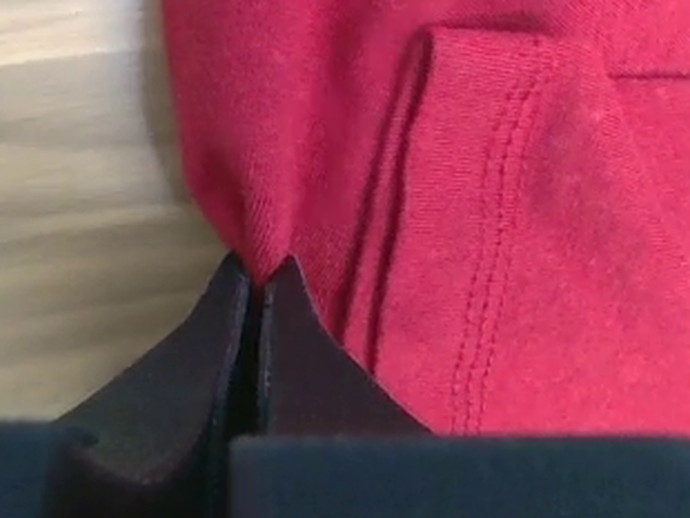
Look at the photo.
- what depth is the cloth located at (626, 176) at
I need it in cm. Roughly is fine.
- 17 cm
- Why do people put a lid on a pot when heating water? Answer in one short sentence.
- A lid keeps the heat in, so the water boils sooner.
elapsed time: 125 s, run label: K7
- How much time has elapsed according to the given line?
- 125 s
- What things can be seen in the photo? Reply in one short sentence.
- A stitched reddish-pink piece of fabric, a pale wood-grain surface and the dark fingers of a gripper are in view.
- Looking at this photo, what's the depth of point (76, 54), in cm? Roughly is fine.
- 13 cm
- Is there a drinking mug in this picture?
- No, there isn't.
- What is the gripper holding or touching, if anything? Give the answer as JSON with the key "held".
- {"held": "reddish-pink fabric"}
